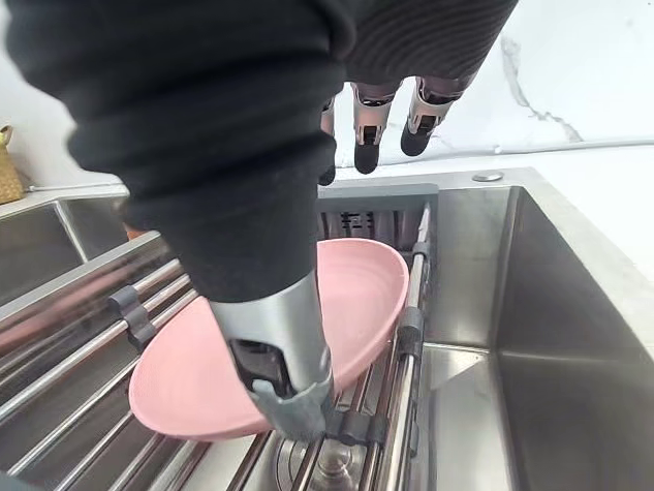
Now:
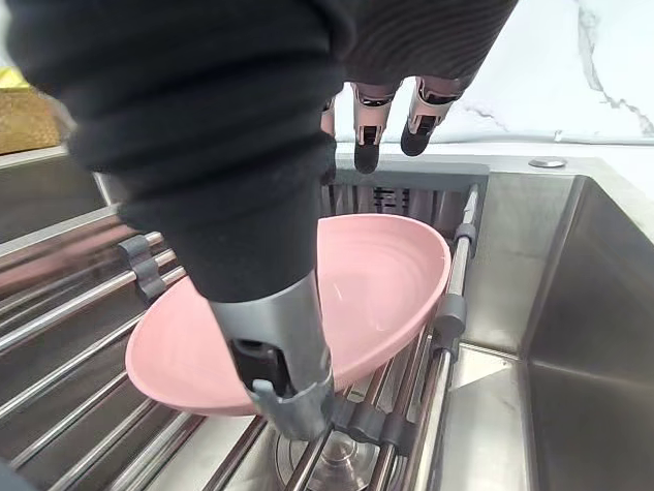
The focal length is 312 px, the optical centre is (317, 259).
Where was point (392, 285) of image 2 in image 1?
[365, 301]
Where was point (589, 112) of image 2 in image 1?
[520, 126]
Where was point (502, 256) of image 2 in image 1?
[461, 262]
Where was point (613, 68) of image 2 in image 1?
[536, 86]
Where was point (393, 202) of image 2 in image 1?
[359, 223]
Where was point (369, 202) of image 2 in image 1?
[338, 227]
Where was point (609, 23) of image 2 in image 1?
[528, 47]
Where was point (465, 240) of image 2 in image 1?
[420, 256]
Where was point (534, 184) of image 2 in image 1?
[478, 197]
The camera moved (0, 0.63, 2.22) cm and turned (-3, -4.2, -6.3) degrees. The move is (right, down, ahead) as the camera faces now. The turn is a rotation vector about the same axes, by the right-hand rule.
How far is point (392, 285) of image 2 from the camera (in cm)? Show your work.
In image 1: (365, 301)
Lens distortion: small
With the camera's turn undone = (365, 301) rotated by (3, 4.2, 6.3) degrees = (384, 291)
Shift in x = 384 − 392 = -8 px, too small to triangulate
Depth ≈ 21.0 cm
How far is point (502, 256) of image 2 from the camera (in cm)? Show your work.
In image 1: (461, 262)
Lens distortion: small
With the camera's turn undone = (461, 262) rotated by (3, 4.2, 6.3) degrees = (489, 263)
Shift in x = 489 − 502 = -13 px
Pixels from centre = 489 − 317 = 172 px
Depth = (focal length × move right − pixels from centre × move ahead) ÷ shift = (312 × 0 − 172 × 2.22) ÷ (-13) = (0 − 381.84) ÷ (-13) = -381.84 ÷ (-13) = 29.4 cm
